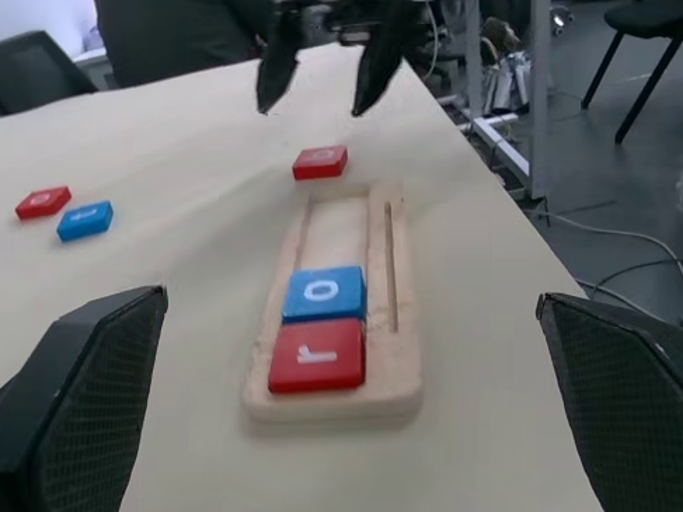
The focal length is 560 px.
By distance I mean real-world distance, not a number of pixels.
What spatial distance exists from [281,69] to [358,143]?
0.072 metres

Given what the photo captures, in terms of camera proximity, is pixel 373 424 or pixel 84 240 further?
pixel 84 240

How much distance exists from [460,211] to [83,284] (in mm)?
195

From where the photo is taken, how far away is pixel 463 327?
7.93 inches

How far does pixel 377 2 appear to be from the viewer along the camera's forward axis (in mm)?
297

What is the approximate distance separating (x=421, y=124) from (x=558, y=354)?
31.4cm

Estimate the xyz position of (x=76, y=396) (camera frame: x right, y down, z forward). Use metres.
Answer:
(-0.031, 0.017, 0.063)

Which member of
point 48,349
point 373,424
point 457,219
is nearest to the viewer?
point 48,349

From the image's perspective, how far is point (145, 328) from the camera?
87 millimetres

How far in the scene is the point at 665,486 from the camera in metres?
0.068

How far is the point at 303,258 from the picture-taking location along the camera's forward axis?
0.250 metres

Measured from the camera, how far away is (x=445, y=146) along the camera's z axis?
34.9cm

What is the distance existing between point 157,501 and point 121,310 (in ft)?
0.310

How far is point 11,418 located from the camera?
0.193 ft

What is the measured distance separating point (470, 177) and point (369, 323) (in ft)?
0.464

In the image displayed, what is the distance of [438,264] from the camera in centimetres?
23.9

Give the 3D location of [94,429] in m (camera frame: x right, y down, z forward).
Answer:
(-0.031, 0.022, 0.067)

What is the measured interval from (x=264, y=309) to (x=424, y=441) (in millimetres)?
96

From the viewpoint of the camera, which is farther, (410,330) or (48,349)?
(410,330)

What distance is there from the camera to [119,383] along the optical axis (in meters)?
0.075

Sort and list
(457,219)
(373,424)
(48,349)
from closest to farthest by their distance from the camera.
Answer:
(48,349), (373,424), (457,219)

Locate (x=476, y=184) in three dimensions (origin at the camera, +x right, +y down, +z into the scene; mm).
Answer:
(71, -38, 299)

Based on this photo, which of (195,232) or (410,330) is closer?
(410,330)
